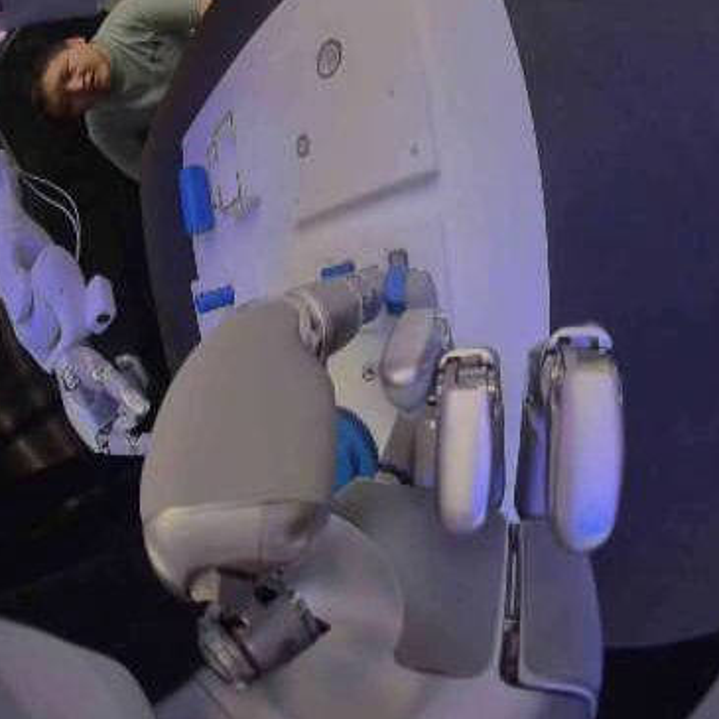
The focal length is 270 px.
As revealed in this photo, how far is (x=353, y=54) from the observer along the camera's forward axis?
118mm

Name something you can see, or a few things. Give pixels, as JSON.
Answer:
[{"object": "peg", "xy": [396, 282]}]

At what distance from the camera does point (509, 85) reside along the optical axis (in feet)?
0.289

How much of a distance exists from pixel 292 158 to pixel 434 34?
0.112 meters

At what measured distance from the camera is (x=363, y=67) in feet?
0.386

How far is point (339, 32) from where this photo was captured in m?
0.117

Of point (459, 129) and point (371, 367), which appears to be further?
point (371, 367)

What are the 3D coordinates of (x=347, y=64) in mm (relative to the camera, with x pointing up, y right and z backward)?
(142, -8, -121)

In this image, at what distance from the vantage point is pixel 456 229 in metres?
0.123

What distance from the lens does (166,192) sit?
1.022 feet

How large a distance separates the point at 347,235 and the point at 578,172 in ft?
0.426

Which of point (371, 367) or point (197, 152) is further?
point (197, 152)

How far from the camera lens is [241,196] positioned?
185mm

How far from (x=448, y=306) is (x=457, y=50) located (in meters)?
0.111

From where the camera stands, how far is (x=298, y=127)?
0.152 meters

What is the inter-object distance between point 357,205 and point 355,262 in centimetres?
2.8

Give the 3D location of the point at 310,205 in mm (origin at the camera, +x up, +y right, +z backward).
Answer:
(80, -33, -162)

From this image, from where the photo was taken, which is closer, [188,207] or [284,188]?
[284,188]
